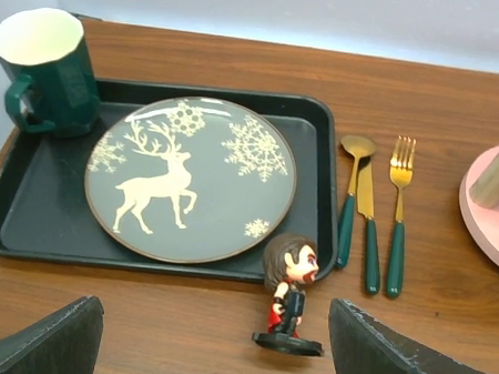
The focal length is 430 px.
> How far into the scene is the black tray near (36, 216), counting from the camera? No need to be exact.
~43 centimetres
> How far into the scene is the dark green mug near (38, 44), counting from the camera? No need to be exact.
~40 centimetres
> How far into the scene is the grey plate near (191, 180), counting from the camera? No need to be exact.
~45 centimetres
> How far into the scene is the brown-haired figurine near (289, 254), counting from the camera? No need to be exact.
~35 centimetres
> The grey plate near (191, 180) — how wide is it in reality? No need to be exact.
~21 centimetres
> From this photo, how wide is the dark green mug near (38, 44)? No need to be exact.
~8 centimetres
